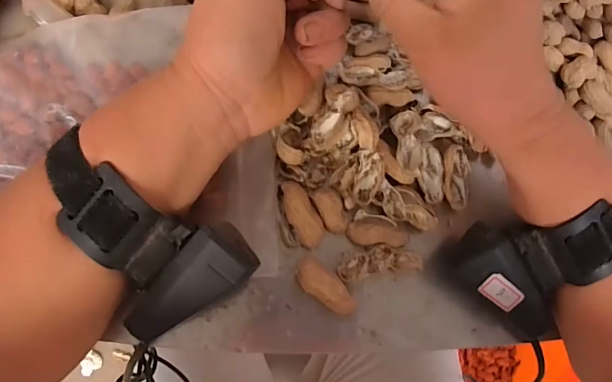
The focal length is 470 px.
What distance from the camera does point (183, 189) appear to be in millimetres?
212

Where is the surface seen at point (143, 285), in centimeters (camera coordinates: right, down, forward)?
(-7.7, 4.4, 20.6)

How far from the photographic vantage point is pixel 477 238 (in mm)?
227

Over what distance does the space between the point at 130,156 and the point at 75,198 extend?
30 mm

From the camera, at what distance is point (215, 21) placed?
18.6 cm

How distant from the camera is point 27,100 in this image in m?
0.245

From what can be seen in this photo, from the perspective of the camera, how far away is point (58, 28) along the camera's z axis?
9.93 inches

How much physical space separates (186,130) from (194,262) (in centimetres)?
5.8

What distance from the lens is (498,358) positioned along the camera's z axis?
3.159 ft

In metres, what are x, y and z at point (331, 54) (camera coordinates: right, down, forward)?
(0.013, -0.073, 0.240)

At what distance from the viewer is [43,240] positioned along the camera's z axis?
178 millimetres

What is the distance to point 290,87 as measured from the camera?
229mm

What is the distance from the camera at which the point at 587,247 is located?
0.191 meters

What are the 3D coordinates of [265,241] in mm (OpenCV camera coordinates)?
(-21, 26, 238)
